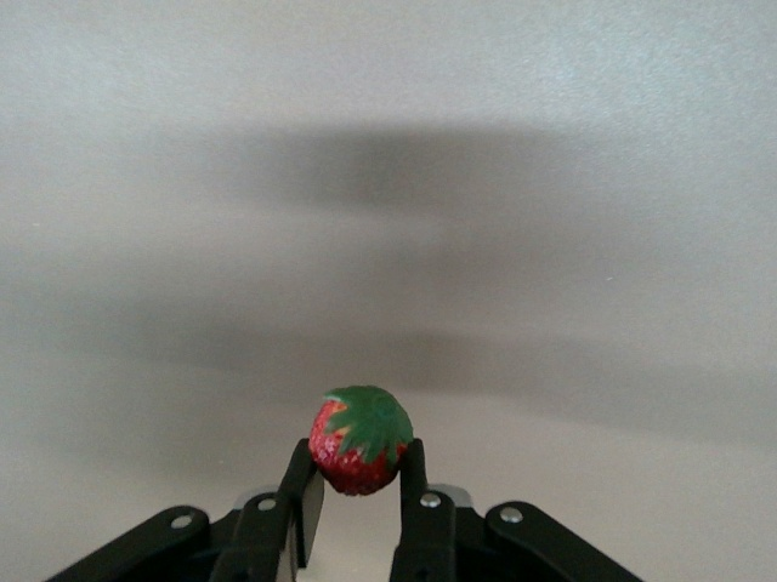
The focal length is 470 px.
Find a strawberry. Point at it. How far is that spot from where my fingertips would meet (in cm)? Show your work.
Where the fingertips would meet: at (360, 463), depth ≈ 16.4 cm
Strawberry: at (361, 440), depth ≈ 13.7 cm
Forward = object depth − fingertip depth = 13.7 − 16.4 = -2.7 cm
Right of the fingertips ≈ 0.2 cm
Down from the fingertips ≈ -1.6 cm
Total distance = √(forward² + right² + down²) = √((-2.7)² + 0.2² + (-1.6)²) = 3.1 cm
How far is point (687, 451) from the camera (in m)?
0.217
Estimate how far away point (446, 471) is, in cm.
25.1
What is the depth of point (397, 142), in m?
0.200
